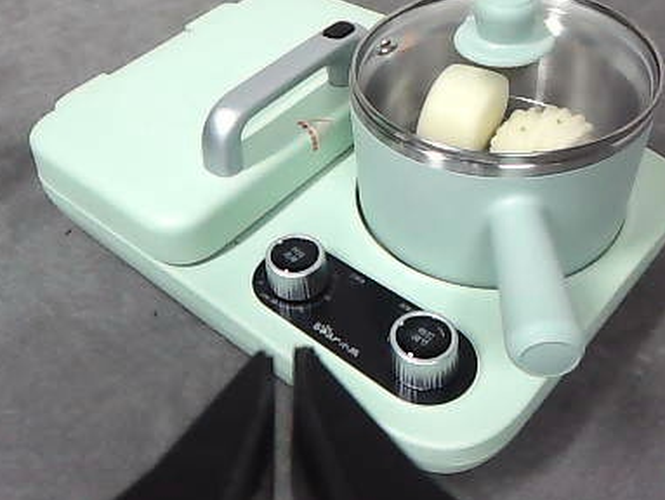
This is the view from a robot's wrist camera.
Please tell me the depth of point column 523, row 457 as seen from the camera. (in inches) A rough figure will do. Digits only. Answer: 17
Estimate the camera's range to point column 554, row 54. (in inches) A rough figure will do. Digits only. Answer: 17
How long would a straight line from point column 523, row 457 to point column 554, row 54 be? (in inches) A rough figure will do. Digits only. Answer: 8
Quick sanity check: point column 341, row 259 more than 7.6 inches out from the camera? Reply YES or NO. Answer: YES.
